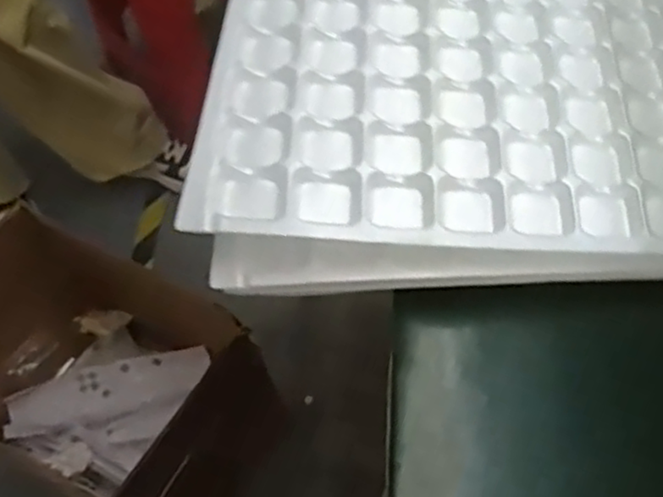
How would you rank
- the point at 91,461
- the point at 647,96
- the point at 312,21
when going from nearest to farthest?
the point at 647,96
the point at 312,21
the point at 91,461

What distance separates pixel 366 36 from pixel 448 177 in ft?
0.433

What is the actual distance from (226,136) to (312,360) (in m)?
0.794

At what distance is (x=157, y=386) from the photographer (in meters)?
1.105

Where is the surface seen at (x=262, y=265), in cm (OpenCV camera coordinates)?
(-4.0, 1.1, 43.4)

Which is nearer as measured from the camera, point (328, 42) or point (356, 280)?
point (356, 280)

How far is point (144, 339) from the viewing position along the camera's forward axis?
119.5 centimetres

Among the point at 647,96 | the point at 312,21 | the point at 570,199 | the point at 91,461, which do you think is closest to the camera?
the point at 570,199

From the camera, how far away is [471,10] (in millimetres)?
505

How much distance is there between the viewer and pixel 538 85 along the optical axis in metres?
0.466

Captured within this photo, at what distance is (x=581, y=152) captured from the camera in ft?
1.433

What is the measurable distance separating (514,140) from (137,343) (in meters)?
0.898

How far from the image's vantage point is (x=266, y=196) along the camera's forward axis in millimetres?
441

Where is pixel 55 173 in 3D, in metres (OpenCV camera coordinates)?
(-0.499, -0.136, 1.382)

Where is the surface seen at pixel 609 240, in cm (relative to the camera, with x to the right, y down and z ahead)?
(17.6, -0.6, 40.6)

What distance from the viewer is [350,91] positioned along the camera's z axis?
48.2cm

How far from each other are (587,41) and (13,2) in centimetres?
84.6

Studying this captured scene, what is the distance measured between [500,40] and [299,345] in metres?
0.820

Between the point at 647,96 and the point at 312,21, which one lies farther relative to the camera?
the point at 312,21

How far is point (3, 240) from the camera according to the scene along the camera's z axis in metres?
0.951

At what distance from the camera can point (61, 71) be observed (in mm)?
1194

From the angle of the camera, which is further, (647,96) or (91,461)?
(91,461)

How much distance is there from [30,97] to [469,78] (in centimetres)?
94.4
